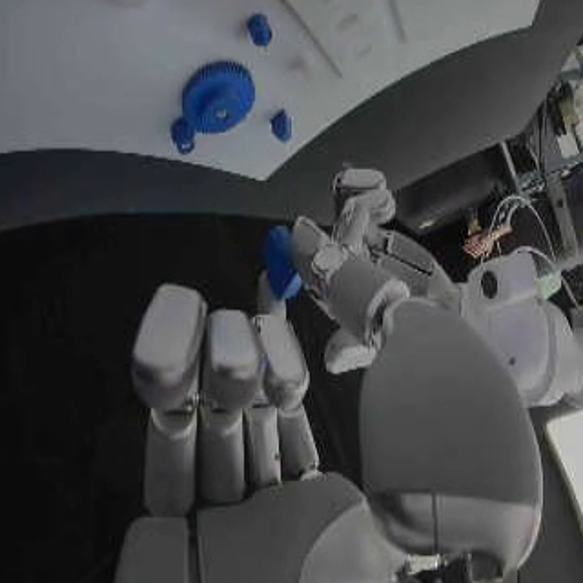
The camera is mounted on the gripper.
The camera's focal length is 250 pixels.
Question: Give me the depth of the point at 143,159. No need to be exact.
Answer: 22 cm

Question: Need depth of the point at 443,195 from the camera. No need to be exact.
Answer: 120 cm

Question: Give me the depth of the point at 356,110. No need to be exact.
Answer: 28 cm

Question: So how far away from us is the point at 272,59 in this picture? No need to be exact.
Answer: 18 cm

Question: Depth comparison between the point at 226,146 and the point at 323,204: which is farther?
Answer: the point at 323,204

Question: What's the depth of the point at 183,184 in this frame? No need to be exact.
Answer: 30 cm

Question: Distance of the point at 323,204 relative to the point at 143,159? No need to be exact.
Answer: 43 cm

